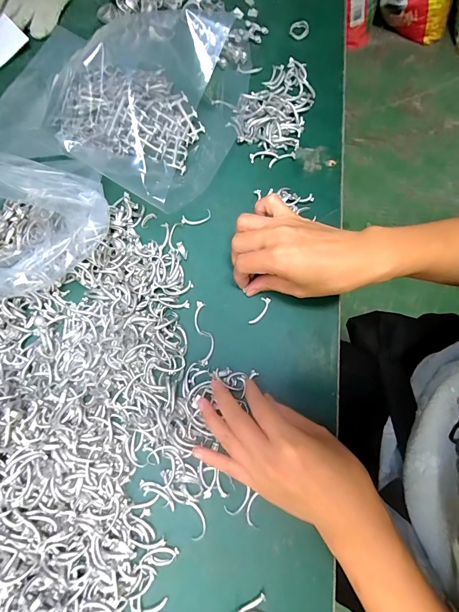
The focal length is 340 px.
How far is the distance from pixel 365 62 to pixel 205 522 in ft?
5.267

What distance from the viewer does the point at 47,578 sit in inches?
10.55

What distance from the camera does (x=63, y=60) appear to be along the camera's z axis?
42.0 centimetres

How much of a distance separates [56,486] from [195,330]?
0.173m

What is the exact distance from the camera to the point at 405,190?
1148mm

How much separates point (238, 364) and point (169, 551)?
162 mm

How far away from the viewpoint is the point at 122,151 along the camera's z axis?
382 millimetres

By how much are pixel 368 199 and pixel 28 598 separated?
1.226 meters

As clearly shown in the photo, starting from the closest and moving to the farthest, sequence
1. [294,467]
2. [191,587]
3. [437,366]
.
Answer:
[294,467] → [191,587] → [437,366]

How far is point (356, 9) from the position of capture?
4.180ft

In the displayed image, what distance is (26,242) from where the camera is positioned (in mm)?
348

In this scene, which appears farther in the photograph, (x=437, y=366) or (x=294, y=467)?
(x=437, y=366)

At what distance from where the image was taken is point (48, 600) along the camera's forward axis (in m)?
0.260

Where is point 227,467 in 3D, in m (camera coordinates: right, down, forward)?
(-0.002, 0.127, 0.266)

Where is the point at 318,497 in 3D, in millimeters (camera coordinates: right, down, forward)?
(61, 132, 233)

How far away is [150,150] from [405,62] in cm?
148.0

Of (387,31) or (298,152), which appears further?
(387,31)

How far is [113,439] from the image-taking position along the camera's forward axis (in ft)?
0.993

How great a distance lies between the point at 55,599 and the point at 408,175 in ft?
4.452

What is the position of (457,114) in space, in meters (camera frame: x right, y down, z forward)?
(0.842, -0.705, 1.266)

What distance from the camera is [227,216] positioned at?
0.358m

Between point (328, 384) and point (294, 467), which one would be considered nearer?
point (294, 467)

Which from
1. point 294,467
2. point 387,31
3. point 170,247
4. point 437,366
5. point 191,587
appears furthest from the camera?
point 387,31
